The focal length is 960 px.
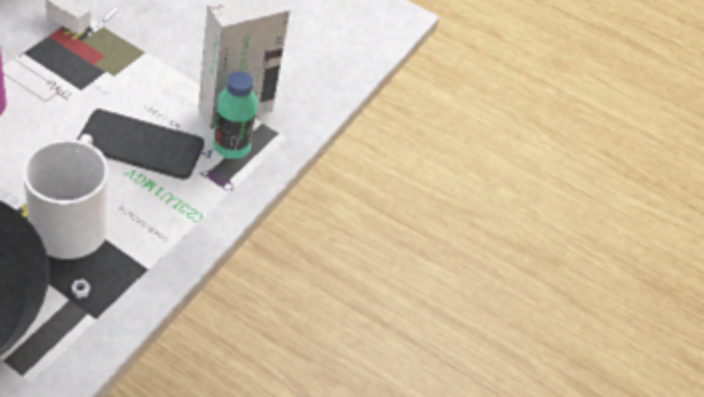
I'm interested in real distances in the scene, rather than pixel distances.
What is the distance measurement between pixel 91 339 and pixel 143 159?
0.813ft

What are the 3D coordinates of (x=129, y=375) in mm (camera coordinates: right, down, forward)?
(-410, 326, 1757)

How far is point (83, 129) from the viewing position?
1.148 metres

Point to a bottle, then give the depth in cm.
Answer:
(235, 117), 111.8 cm

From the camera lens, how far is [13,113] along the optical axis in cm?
115.4

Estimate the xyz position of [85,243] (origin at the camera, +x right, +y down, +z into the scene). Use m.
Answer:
(-0.290, 0.050, 1.028)

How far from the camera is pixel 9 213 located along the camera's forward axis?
3.318ft

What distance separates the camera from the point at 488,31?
8.494 ft

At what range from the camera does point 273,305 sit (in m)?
1.915

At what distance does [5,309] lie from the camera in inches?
38.48

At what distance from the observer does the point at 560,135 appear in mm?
2379

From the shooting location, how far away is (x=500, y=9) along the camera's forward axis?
266.0 cm

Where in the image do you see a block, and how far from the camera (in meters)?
(69,13), 1.244 meters
